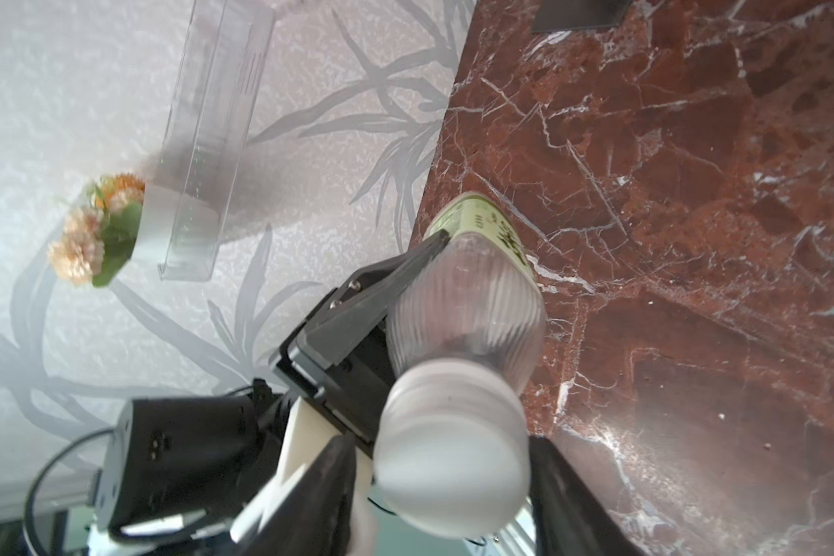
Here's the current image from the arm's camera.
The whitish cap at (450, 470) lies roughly 0.7 inches from the fingertips.
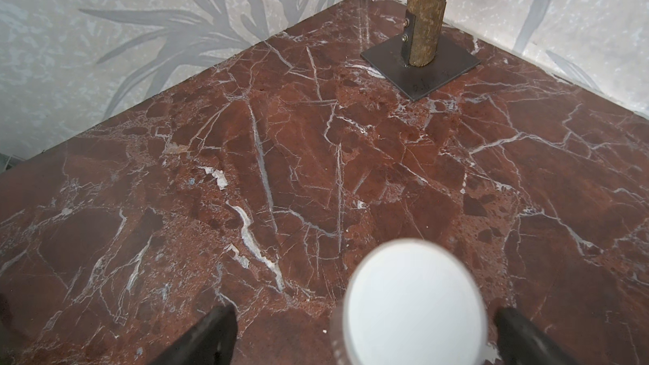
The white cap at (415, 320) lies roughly 1.1 inches from the fingertips.
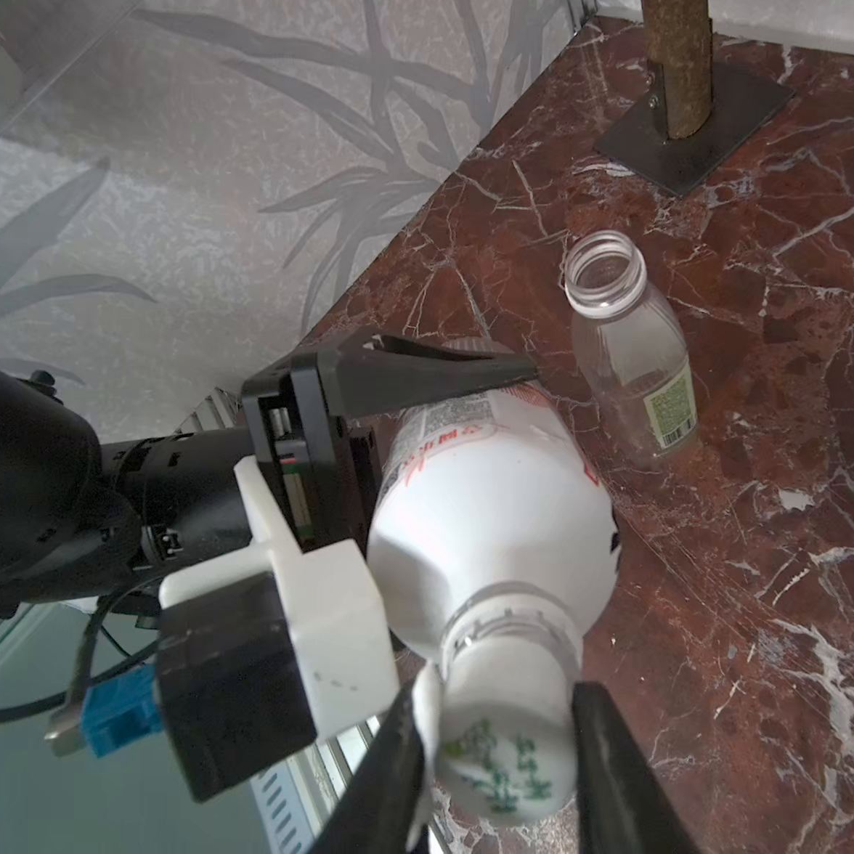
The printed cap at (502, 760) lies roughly 0.6 inches from the fingertips.
